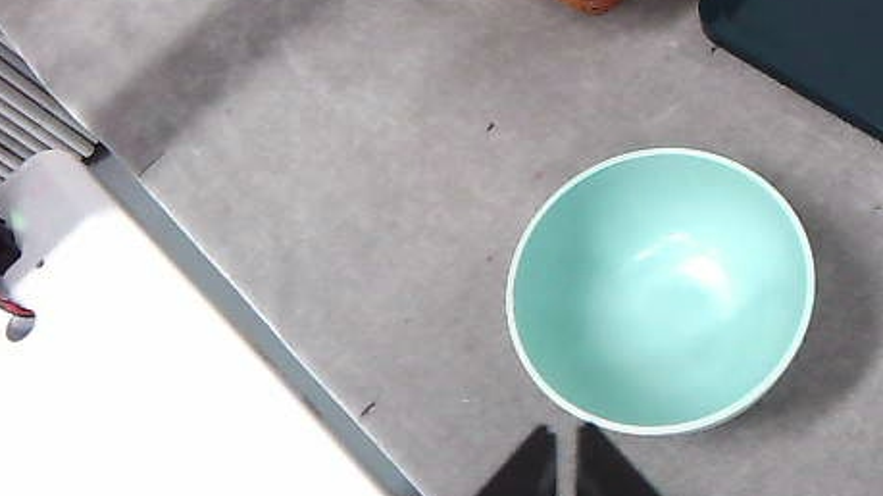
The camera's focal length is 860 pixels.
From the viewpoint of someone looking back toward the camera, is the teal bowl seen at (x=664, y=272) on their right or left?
left
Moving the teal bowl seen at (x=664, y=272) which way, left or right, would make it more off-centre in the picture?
right
